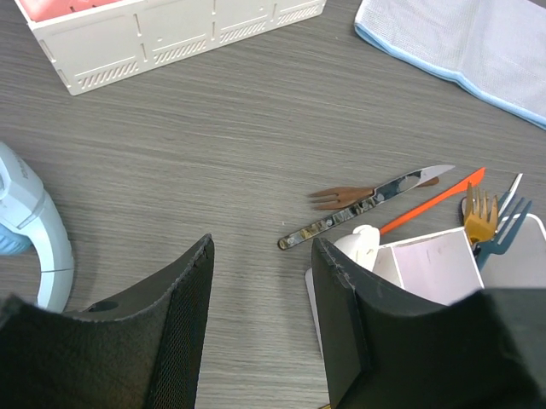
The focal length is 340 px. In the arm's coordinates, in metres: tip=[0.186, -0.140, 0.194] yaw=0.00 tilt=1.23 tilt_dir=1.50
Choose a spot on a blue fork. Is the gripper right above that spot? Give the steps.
Blue fork: at (497, 246)
Going straight down, the gripper lands at: (228, 289)
Error right in the image ≈ 0.180 m
Error up in the image ≈ 0.019 m
Image right, in the arm's axes = (cos(yaw), sin(yaw)) = (cos(0.00), sin(0.00)) = (1.000, 0.000)
Image up, in the arm's axes = (-sin(yaw), cos(yaw)) = (0.000, 1.000)
Move = error right * image right + error up * image up = 0.180 * (1.000, 0.000) + 0.019 * (0.000, 1.000) = (0.180, 0.019) m
Goal = tip + move = (0.186, -0.140) + (0.180, 0.019) = (0.366, -0.121) m
Distance to move = sqrt(0.180^2 + 0.019^2) = 0.181 m
Lined up (within 0.02 m)? 0.181 >= 0.02, so no
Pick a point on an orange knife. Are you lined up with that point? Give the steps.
Orange knife: at (474, 175)
Going straight down, the gripper lands at: (228, 289)
Error right in the image ≈ 0.297 m
Error up in the image ≈ 0.142 m
Image right, in the arm's axes = (cos(yaw), sin(yaw)) = (cos(0.00), sin(0.00)) = (1.000, 0.000)
Image up, in the arm's axes = (-sin(yaw), cos(yaw)) = (0.000, 1.000)
Move = error right * image right + error up * image up = 0.297 * (1.000, 0.000) + 0.142 * (0.000, 1.000) = (0.297, 0.142) m
Goal = tip + move = (0.186, -0.140) + (0.297, 0.142) = (0.483, 0.002) m
Distance to move = sqrt(0.297^2 + 0.142^2) = 0.329 m
Lined up (within 0.02 m)? 0.329 >= 0.02, so no
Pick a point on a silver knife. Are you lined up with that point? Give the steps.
Silver knife: at (412, 179)
Going straight down, the gripper lands at: (228, 289)
Error right in the image ≈ 0.203 m
Error up in the image ≈ 0.124 m
Image right, in the arm's axes = (cos(yaw), sin(yaw)) = (cos(0.00), sin(0.00)) = (1.000, 0.000)
Image up, in the arm's axes = (-sin(yaw), cos(yaw)) = (0.000, 1.000)
Move = error right * image right + error up * image up = 0.203 * (1.000, 0.000) + 0.124 * (0.000, 1.000) = (0.203, 0.124) m
Goal = tip + move = (0.186, -0.140) + (0.203, 0.124) = (0.389, -0.016) m
Distance to move = sqrt(0.203^2 + 0.124^2) = 0.238 m
Lined up (within 0.02 m)? 0.238 >= 0.02, so no
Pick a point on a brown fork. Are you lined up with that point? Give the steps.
Brown fork: at (336, 198)
Going straight down, the gripper lands at: (228, 289)
Error right in the image ≈ 0.112 m
Error up in the image ≈ 0.098 m
Image right, in the arm's axes = (cos(yaw), sin(yaw)) = (cos(0.00), sin(0.00)) = (1.000, 0.000)
Image up, in the arm's axes = (-sin(yaw), cos(yaw)) = (0.000, 1.000)
Move = error right * image right + error up * image up = 0.112 * (1.000, 0.000) + 0.098 * (0.000, 1.000) = (0.112, 0.098) m
Goal = tip + move = (0.186, -0.140) + (0.112, 0.098) = (0.298, -0.042) m
Distance to move = sqrt(0.112^2 + 0.098^2) = 0.149 m
Lined up (within 0.02 m)? 0.149 >= 0.02, so no
